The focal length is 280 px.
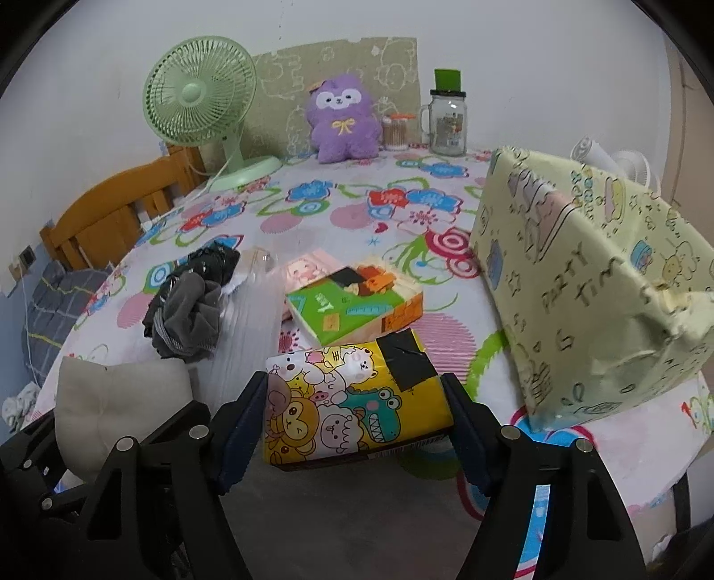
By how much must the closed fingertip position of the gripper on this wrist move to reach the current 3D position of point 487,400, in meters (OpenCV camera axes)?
(0.071, 0.015, 0.003)

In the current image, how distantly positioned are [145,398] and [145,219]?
2.749ft

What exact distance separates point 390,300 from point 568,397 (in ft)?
0.356

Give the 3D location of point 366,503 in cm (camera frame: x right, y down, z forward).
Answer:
(0.5, 9.0, 10.3)

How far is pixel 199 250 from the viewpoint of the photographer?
0.219 metres

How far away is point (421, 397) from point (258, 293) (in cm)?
14.6

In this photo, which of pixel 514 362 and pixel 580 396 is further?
pixel 514 362

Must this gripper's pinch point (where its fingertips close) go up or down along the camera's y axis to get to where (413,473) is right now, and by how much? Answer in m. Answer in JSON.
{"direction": "down", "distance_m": 0.042}

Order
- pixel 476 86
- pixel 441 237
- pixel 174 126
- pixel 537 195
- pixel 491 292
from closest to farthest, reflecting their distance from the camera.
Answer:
pixel 537 195, pixel 491 292, pixel 441 237, pixel 174 126, pixel 476 86

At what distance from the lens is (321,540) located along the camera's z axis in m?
0.090

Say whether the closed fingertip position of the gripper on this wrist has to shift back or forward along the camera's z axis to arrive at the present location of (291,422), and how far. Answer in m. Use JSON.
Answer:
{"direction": "back", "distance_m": 0.030}

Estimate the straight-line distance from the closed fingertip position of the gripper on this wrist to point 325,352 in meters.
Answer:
0.022

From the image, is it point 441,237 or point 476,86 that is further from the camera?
point 476,86

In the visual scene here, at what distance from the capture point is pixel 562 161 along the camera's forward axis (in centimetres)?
13.9

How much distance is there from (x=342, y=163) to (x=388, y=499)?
1.677 ft

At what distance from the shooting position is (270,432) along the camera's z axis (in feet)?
0.320

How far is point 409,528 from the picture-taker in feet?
0.299

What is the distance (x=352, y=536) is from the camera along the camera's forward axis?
0.091 meters

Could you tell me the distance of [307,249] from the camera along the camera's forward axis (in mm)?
257

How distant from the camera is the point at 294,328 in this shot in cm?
18.4

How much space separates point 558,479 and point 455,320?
12.9 cm

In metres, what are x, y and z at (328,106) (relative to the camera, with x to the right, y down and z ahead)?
(-0.053, -0.391, 0.435)

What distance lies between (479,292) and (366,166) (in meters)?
0.354

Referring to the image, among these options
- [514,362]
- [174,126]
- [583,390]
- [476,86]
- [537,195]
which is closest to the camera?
[583,390]

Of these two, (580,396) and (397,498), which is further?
(397,498)

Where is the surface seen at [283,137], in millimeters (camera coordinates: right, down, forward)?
(-173, -408, 561)

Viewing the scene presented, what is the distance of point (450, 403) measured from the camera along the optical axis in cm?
9.6
